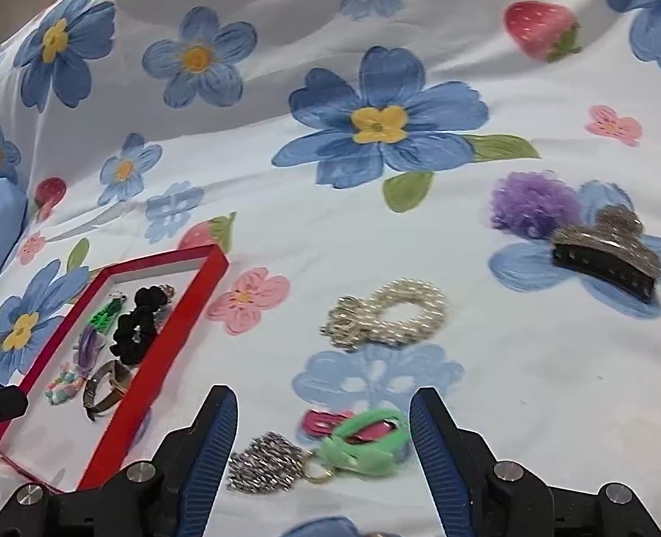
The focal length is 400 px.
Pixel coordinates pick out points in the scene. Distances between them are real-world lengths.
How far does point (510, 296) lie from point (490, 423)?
97mm

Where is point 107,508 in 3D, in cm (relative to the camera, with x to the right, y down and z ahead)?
(-4.4, 4.7, 5.9)

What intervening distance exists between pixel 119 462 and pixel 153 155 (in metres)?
0.498

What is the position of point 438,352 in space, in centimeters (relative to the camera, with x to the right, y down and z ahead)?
(7.1, 5.4, 25.2)

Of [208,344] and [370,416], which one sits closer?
[370,416]

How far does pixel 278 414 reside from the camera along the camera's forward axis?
0.832ft

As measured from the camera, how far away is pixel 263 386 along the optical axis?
0.907ft

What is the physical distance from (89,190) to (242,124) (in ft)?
1.058

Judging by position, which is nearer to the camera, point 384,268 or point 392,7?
point 384,268

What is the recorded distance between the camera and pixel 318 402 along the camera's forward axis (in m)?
0.252

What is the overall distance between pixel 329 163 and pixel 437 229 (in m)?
0.185

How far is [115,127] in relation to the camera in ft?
1.930

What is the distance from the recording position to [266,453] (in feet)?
0.764

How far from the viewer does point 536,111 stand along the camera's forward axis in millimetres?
432

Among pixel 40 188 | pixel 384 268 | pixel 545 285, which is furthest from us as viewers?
pixel 40 188

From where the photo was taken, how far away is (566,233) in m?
0.261

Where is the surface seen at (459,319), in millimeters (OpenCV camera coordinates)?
(90, 35, 266)

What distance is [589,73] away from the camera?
41.3cm

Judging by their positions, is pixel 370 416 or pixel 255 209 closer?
pixel 370 416

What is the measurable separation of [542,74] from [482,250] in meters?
0.332

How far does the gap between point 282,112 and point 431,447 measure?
1.789ft

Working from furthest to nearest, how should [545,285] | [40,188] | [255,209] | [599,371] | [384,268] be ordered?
[40,188]
[255,209]
[384,268]
[545,285]
[599,371]

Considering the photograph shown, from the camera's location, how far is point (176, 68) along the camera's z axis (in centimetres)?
52.6
